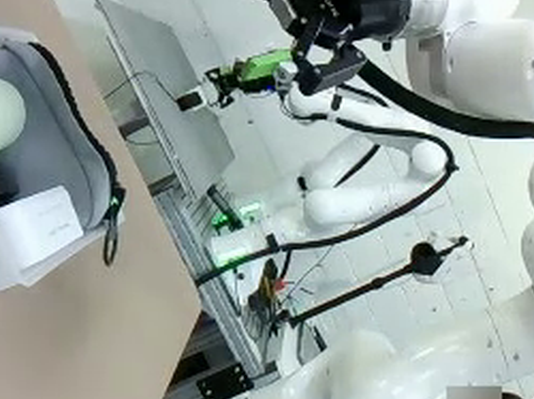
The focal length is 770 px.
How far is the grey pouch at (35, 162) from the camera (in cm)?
69.9
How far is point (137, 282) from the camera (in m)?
0.98
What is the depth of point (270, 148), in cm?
293.4
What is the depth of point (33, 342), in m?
0.65
